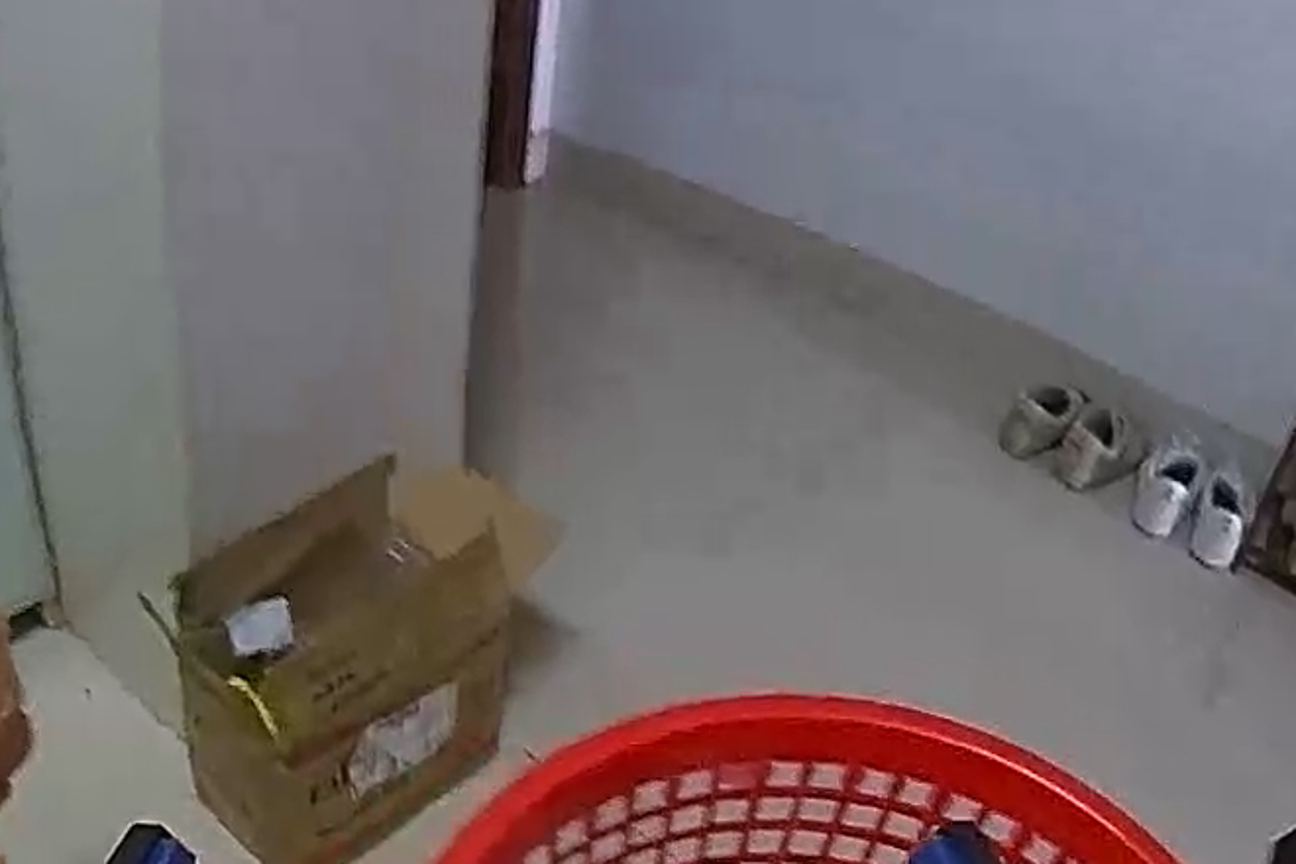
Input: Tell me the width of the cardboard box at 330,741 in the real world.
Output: ~15.0 in
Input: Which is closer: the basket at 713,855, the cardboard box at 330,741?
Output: the basket
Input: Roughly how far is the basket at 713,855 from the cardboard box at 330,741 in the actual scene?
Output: ~26.3 in
